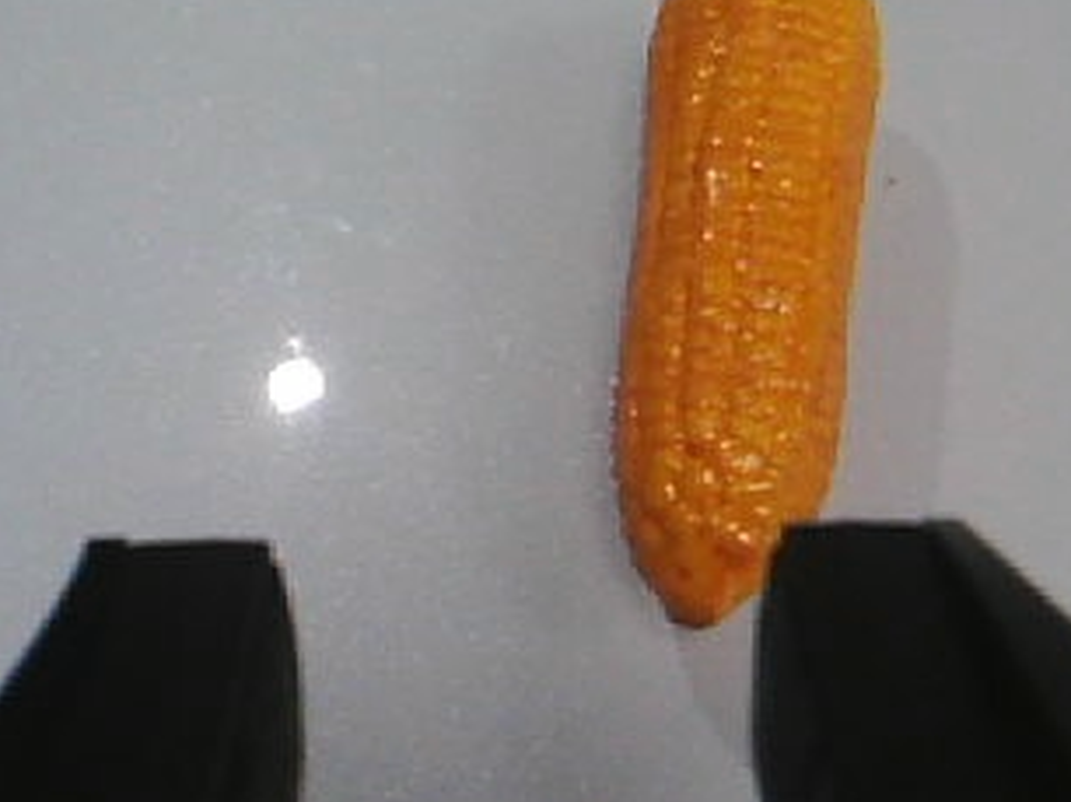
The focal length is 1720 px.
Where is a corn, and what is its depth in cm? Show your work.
Position in the image: (764, 40)
Edge pixels: (632, 272), (848, 293)
Size in pixels = sqrt((848 - 632)^2 + (293 - 272)^2) = 217 px
Real size ≈ 3.7 cm
Distance = focal length * real size / size in pixels = 1720 * 3.7 / 217 = 29.3 cm
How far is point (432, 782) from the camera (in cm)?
29.0
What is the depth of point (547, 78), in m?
0.377
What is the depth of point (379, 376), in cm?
33.8
